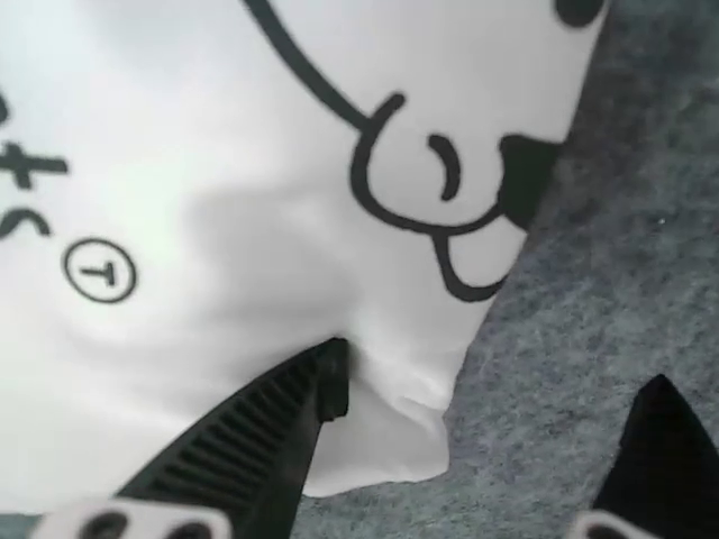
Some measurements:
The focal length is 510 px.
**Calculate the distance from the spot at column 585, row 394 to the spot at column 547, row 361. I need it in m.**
about 0.022 m

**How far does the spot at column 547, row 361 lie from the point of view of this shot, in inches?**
about 5.3 in

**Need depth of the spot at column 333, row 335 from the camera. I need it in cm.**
about 12.1 cm

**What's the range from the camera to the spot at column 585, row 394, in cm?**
about 14.7 cm

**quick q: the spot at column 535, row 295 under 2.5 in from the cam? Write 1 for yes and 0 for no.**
0

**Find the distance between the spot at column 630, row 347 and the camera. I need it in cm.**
about 13.6 cm

